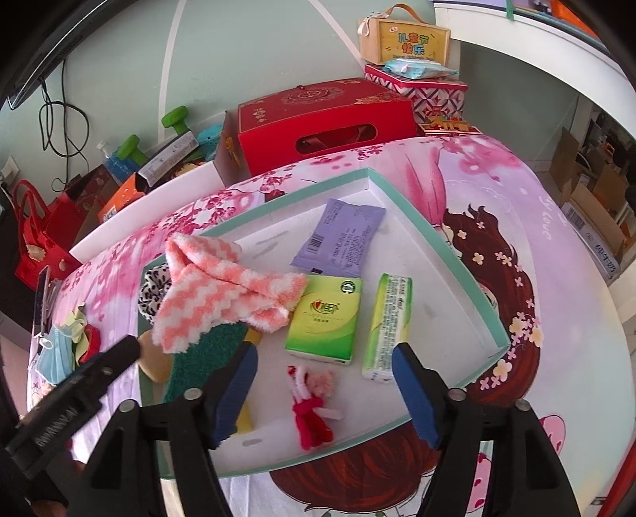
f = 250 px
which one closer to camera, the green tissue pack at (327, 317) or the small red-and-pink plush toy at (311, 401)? the small red-and-pink plush toy
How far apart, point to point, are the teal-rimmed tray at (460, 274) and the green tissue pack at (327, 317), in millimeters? approximately 113 millimetres
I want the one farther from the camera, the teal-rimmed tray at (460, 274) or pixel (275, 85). pixel (275, 85)
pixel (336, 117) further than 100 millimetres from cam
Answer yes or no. yes
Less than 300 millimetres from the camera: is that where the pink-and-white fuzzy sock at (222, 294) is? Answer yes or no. yes
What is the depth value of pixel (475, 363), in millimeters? approximately 156 millimetres
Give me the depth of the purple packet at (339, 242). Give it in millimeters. approximately 213 millimetres
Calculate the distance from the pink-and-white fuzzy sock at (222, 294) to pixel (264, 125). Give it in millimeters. approximately 332 millimetres
